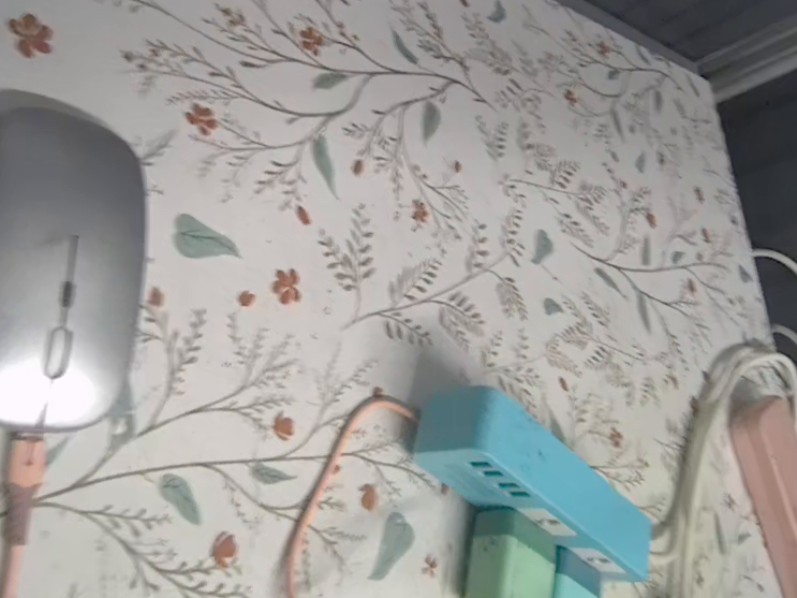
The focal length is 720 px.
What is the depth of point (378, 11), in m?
0.434
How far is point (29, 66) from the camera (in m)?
0.279
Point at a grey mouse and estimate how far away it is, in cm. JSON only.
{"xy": [49, 324], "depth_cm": 23.9}
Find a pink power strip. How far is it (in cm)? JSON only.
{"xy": [764, 436], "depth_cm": 60.4}
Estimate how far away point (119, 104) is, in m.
0.301
